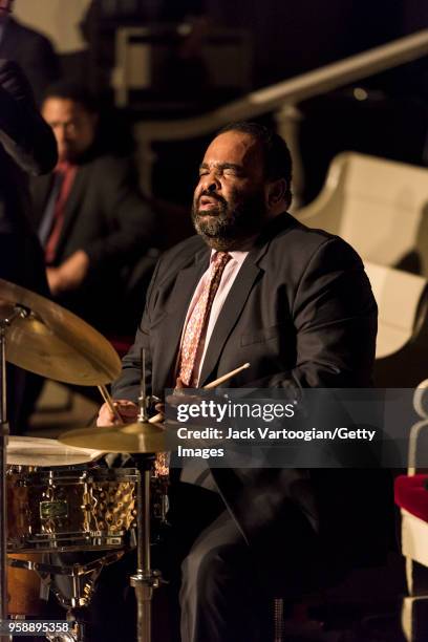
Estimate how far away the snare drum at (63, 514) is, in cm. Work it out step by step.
Edge pixels: (6, 509), (136, 509)
Actual size ≈ 31.7 cm
Size in the image = 136 − 6 = 130 px
Focal length ≈ 3000 px
Distance from the camera = focal length × actual size / size in the image = 3000 × 31.7 / 130 = 731.5 cm
